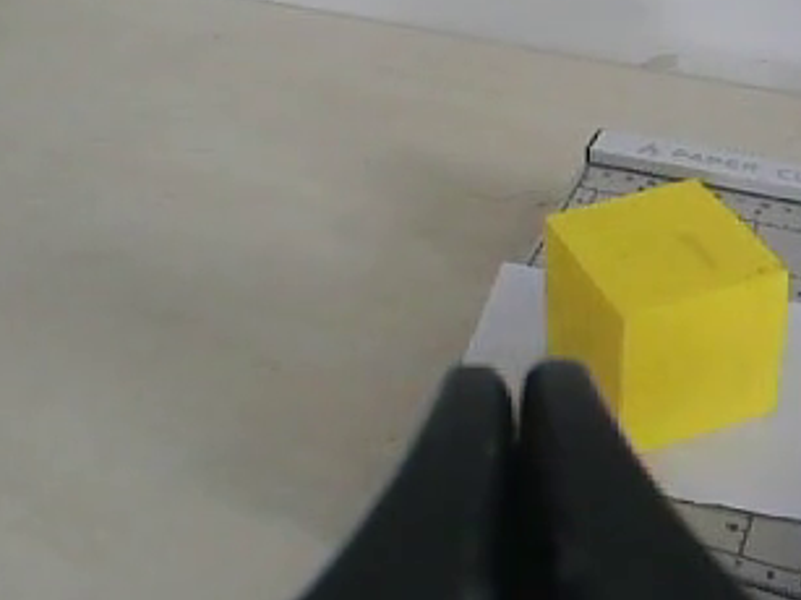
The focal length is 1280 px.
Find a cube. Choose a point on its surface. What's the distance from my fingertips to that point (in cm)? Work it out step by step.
Where the fingertips would meet: pixel (517, 454), depth ≈ 12.0 cm
Cube: pixel (664, 285), depth ≈ 40.6 cm
Forward = object depth - fingertip depth = 40.6 - 12.0 = 28.6 cm
Right of the fingertips ≈ 4.5 cm
Down from the fingertips ≈ 2.3 cm
Distance = √(forward² + right² + down²) = √(28.6² + 4.5² + 2.3²) = 29.0 cm
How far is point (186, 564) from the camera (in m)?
0.438
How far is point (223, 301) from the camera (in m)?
0.562
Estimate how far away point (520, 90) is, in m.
0.719
